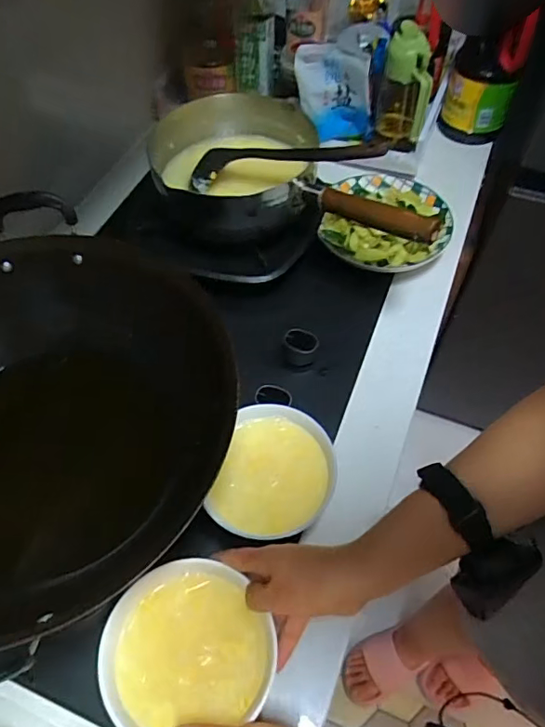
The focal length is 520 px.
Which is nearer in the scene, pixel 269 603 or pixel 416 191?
pixel 269 603

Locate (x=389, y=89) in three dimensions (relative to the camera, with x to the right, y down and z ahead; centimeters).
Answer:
(19.1, -44.8, 84.9)

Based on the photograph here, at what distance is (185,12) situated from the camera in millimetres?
949

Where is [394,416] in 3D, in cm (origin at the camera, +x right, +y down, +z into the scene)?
(14.9, 6.4, 63.3)

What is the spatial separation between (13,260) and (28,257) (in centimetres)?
1.4

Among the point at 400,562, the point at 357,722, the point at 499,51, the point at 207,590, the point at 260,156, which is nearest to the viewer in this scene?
the point at 400,562

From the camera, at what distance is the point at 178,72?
90.5 cm

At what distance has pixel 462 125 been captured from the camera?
92.0 cm

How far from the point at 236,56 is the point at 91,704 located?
3.042 feet

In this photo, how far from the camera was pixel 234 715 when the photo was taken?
0.410 meters

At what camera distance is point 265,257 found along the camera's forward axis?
698 millimetres

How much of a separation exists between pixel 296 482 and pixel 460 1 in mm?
857

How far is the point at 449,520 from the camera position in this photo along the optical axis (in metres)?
0.398

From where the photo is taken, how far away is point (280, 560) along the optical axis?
42.0 centimetres

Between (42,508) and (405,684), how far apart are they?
0.976 m

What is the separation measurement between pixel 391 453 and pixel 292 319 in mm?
212

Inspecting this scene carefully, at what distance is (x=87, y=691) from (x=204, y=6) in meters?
1.028

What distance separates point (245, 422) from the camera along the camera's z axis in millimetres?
554

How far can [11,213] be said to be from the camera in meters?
0.507

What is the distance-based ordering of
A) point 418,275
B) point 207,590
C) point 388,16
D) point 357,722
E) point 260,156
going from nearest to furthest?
point 207,590 → point 260,156 → point 418,275 → point 388,16 → point 357,722

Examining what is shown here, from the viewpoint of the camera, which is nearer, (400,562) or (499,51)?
(400,562)

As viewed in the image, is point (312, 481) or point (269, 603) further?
point (312, 481)

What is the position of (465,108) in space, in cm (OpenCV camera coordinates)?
(33.4, -44.2, 89.8)
